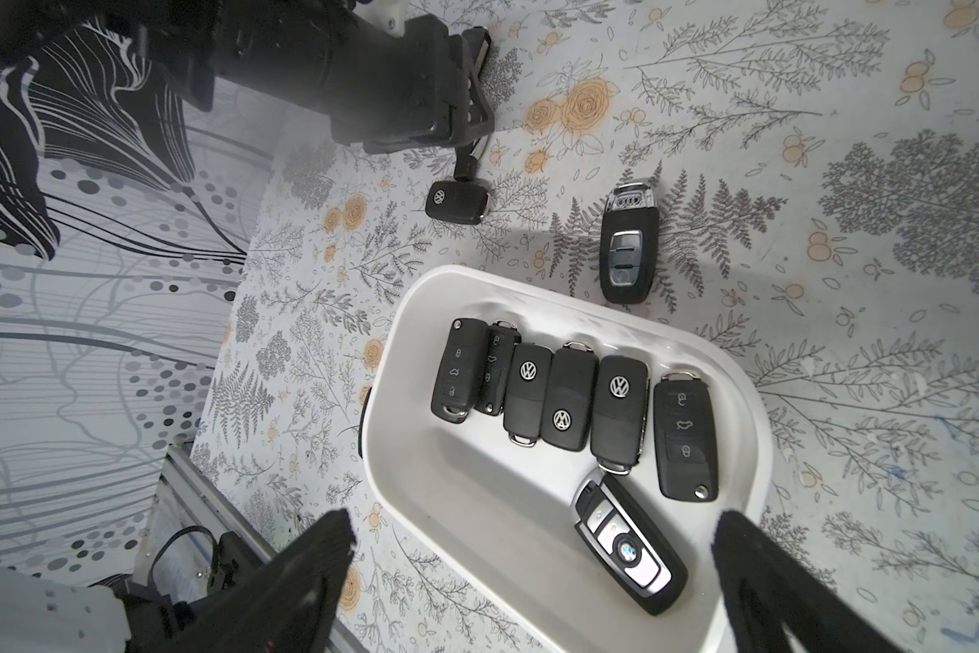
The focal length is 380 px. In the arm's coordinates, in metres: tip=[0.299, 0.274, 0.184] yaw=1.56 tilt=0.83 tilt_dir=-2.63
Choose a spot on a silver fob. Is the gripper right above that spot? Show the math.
Silver fob: pixel (631, 548)
Spot straight below the gripper: (654, 465)
Error right in the picture: about -0.017 m
Error up in the picture: about -0.044 m
Picture right, in the arm's axes = (cos(yaw), sin(yaw)) = (cos(1.56), sin(1.56)) = (0.011, 1.000)
Picture up, in the arm's axes = (-sin(yaw), cos(yaw)) = (-1.000, 0.011)
Move = error right * picture right + error up * picture up = -0.017 * (0.011, 1.000) + (-0.044) * (-1.000, 0.011) = (0.044, -0.017) m
New position = tip + move = (0.299, 0.274) + (0.044, -0.017) = (0.343, 0.257) m
Length of the move = sqrt(0.044^2 + (-0.017)^2) = 0.047 m
Lined up (within 0.02 m)? 0.047 >= 0.02, so no
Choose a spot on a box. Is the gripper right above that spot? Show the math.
Box: pixel (751, 389)
Spot straight below the gripper: (654, 465)
Error right in the picture: about 0.054 m
Error up in the picture: about 0.038 m
Picture right, in the arm's axes = (cos(yaw), sin(yaw)) = (cos(1.56), sin(1.56)) = (0.011, 1.000)
Picture up, in the arm's axes = (-sin(yaw), cos(yaw)) = (-1.000, 0.011)
Move = error right * picture right + error up * picture up = 0.054 * (0.011, 1.000) + 0.038 * (-1.000, 0.011) = (-0.037, 0.054) m
New position = tip + move = (0.299, 0.274) + (-0.037, 0.054) = (0.262, 0.328) m
Length of the move = sqrt((-0.037)^2 + 0.054^2) = 0.065 m
Lined up (within 0.02 m)? 0.065 >= 0.02, so no
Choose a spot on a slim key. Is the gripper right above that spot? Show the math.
Slim key: pixel (629, 252)
Spot straight below the gripper: (654, 465)
Error right in the picture: about -0.007 m
Error up in the picture: about 0.127 m
Picture right, in the arm's axes = (cos(yaw), sin(yaw)) = (cos(1.56), sin(1.56)) = (0.011, 1.000)
Picture up, in the arm's axes = (-sin(yaw), cos(yaw)) = (-1.000, 0.011)
Move = error right * picture right + error up * picture up = -0.007 * (0.011, 1.000) + 0.127 * (-1.000, 0.011) = (-0.127, -0.006) m
New position = tip + move = (0.299, 0.274) + (-0.127, -0.006) = (0.172, 0.268) m
Length of the move = sqrt((-0.127)^2 + (-0.006)^2) = 0.127 m
Lined up (within 0.02 m)? 0.127 >= 0.02, so no
